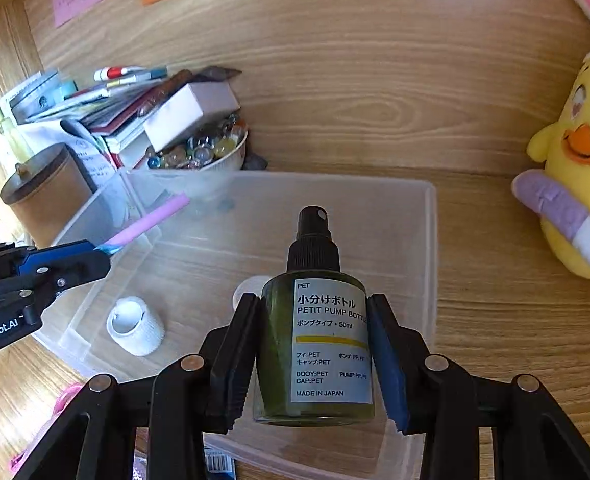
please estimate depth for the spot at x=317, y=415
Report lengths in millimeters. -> 78 millimeters.
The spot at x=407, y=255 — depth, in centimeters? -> 21.5 centimeters.
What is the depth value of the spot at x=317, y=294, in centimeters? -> 9.9 centimeters.
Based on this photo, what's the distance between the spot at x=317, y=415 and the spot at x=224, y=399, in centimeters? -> 2.7 centimeters.
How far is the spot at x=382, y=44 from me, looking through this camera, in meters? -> 0.227 meters.
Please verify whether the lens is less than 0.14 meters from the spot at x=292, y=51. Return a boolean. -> False
